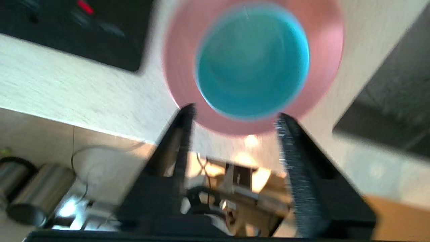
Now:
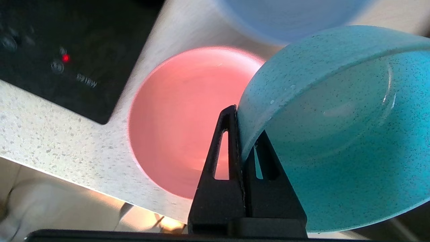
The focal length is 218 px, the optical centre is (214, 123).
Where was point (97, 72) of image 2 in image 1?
[122, 20]
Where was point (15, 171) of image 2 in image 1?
[70, 140]
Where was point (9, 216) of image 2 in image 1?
[77, 179]
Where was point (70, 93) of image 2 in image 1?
[101, 48]
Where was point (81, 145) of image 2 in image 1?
[123, 99]
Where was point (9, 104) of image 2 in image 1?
[51, 69]
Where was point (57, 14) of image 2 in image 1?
out of view
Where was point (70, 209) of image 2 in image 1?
[122, 168]
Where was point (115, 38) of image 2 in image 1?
out of view
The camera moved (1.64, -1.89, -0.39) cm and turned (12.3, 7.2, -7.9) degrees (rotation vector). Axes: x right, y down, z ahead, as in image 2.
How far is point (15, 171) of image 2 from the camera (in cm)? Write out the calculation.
In image 1: (70, 140)
Lens distortion: small
Without the rotation = (70, 140) rotated by (-12.3, -7.2, 7.9) degrees = (16, 168)
Parallax in y = 168 - 171 = -3 px, too small to triangulate
Estimated depth ~ 110.5 cm
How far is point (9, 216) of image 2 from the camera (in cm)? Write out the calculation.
In image 1: (77, 179)
Lens distortion: small
Without the rotation = (77, 179) rotated by (-12.3, -7.2, 7.9) degrees = (11, 215)
Parallax in x = 11 - 9 = 2 px, too small to triangulate
Estimated depth ~ 117.0 cm
